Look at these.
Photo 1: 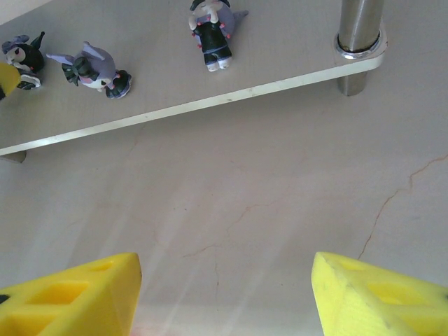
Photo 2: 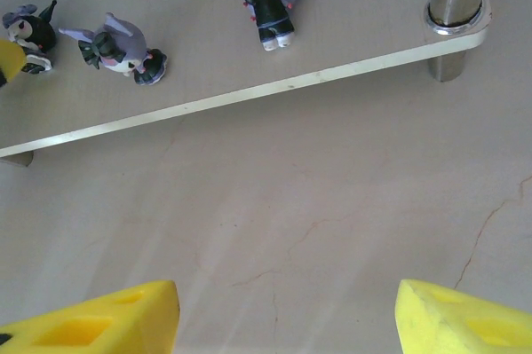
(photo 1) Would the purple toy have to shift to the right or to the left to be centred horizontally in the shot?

right

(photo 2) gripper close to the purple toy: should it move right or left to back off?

right

